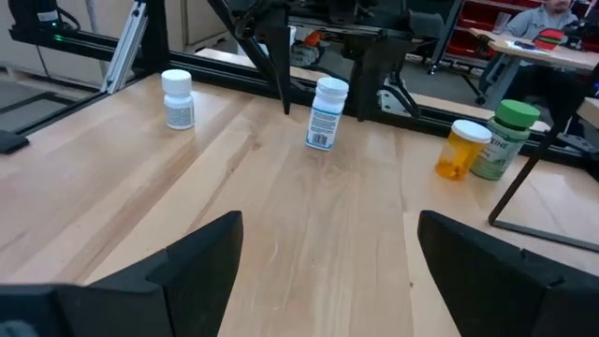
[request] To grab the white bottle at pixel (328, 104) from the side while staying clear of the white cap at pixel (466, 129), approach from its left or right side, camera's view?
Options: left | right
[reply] left
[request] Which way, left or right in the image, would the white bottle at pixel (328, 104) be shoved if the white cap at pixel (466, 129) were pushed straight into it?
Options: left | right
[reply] left
